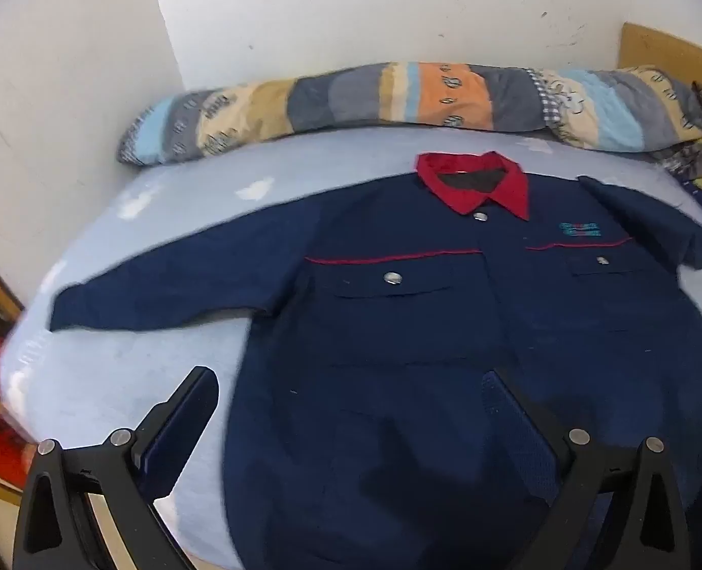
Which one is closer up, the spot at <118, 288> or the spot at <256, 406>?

Looks like the spot at <256, 406>.

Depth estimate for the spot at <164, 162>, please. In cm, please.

About 78.8 centimetres.

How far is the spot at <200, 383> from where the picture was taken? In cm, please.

About 9.1 centimetres.

